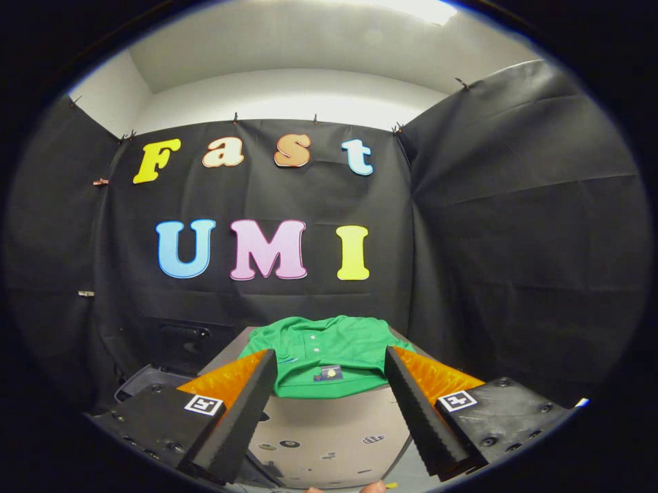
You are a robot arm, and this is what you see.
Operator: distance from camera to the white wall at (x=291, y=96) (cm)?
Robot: around 119.4 centimetres
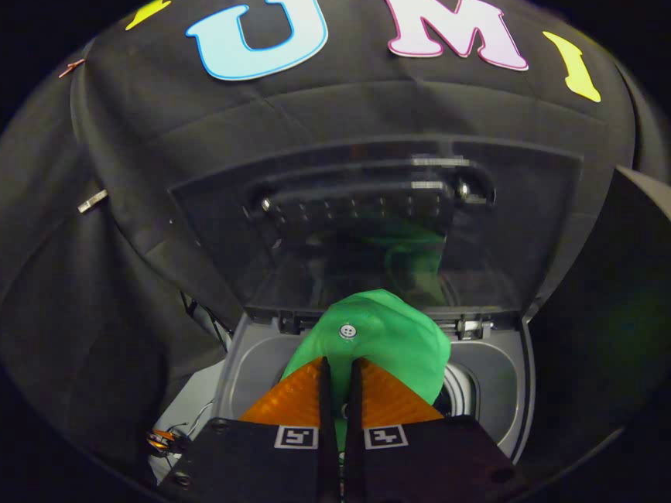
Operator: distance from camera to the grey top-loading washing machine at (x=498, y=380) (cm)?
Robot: around 21.5 centimetres
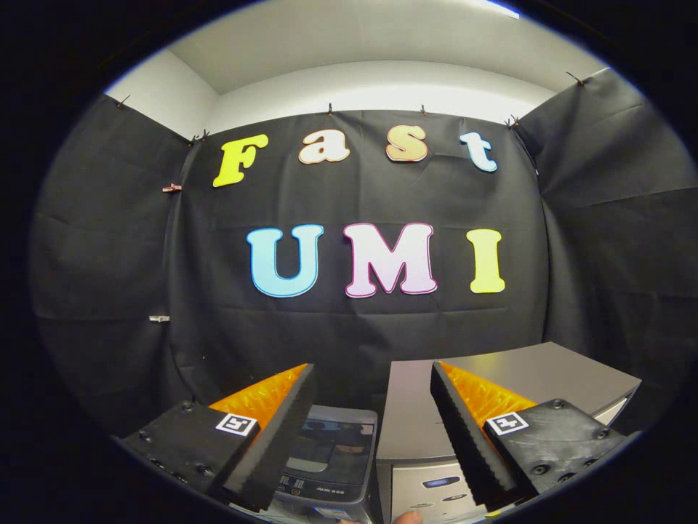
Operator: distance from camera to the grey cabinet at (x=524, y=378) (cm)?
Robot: around 24.4 centimetres
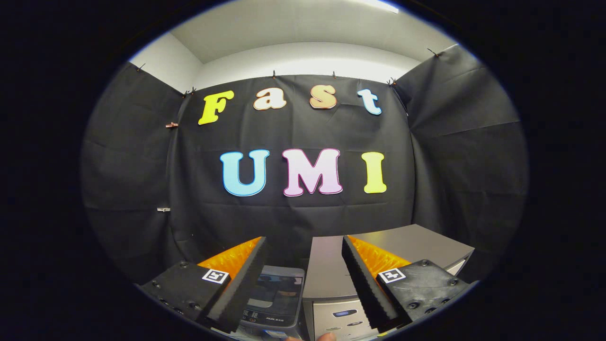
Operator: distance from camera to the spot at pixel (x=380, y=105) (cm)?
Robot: around 95.9 centimetres
